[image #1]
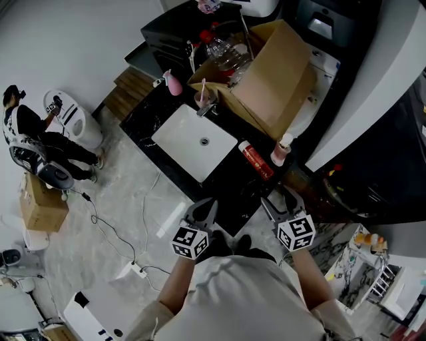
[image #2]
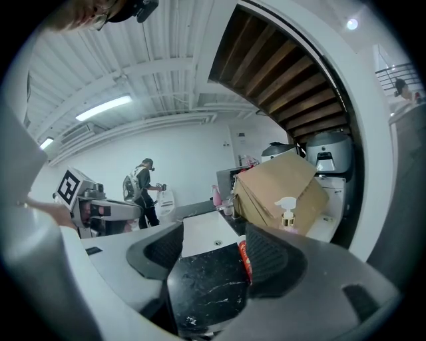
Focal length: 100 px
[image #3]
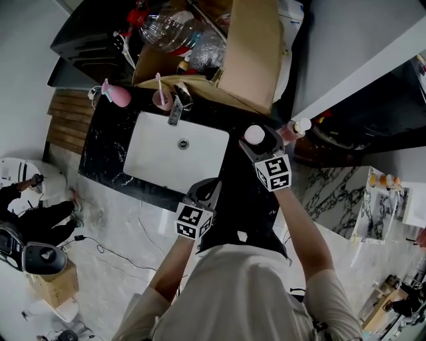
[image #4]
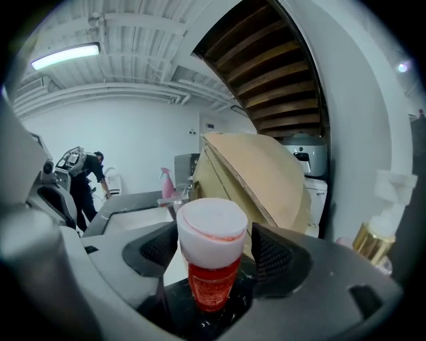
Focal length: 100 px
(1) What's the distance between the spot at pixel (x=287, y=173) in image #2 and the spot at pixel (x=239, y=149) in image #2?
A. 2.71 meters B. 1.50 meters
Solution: A. 2.71 meters
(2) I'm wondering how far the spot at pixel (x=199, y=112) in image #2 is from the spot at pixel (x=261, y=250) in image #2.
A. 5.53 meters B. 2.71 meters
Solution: B. 2.71 meters
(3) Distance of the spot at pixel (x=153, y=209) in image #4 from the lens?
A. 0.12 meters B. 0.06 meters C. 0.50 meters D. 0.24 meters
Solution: C. 0.50 meters
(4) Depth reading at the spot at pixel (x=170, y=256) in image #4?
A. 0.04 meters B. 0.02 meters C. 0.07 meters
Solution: C. 0.07 meters
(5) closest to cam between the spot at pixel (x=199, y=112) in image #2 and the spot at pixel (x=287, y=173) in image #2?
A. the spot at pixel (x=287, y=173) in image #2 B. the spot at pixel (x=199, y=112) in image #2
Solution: A. the spot at pixel (x=287, y=173) in image #2
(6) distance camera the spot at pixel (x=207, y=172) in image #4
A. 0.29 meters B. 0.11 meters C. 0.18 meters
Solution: A. 0.29 meters
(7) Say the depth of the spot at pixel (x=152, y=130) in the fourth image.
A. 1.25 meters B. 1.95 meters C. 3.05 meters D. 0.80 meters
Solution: B. 1.95 meters
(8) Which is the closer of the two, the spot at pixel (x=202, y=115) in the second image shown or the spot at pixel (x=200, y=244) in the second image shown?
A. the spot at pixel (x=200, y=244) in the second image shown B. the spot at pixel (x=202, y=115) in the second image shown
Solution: A. the spot at pixel (x=200, y=244) in the second image shown
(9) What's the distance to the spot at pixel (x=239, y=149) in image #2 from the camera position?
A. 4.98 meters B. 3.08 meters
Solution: B. 3.08 meters
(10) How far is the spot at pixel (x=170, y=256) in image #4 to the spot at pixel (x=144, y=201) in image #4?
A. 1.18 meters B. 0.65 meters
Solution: B. 0.65 meters
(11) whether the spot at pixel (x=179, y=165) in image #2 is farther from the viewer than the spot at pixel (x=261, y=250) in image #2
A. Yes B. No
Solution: A. Yes
